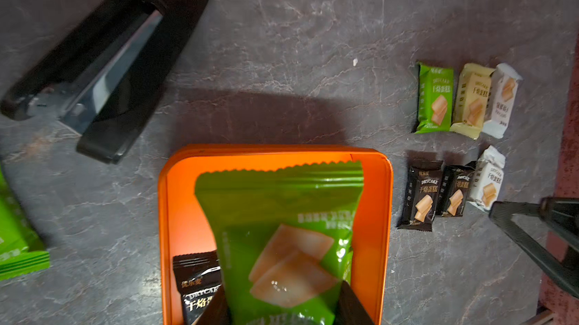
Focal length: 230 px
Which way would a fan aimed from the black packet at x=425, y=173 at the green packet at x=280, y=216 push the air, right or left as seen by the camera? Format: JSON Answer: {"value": "left"}
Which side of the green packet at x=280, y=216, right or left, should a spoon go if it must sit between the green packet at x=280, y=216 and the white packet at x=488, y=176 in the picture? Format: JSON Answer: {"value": "right"}
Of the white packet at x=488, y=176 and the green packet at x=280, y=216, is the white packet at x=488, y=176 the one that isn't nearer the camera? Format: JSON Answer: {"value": "yes"}
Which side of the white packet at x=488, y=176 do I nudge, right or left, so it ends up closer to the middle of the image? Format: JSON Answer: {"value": "right"}
